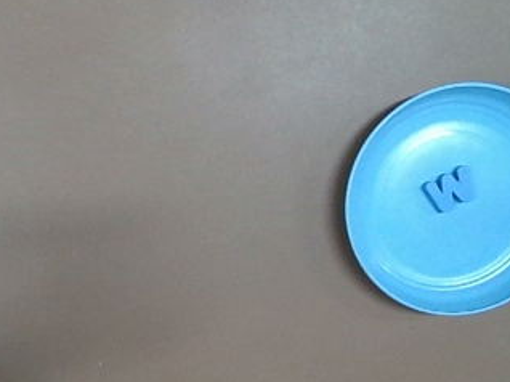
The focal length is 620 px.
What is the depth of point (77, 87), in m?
0.527
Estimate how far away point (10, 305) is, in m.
0.562
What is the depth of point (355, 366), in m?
0.571
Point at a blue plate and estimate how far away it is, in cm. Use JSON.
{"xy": [462, 183], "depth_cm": 53.0}
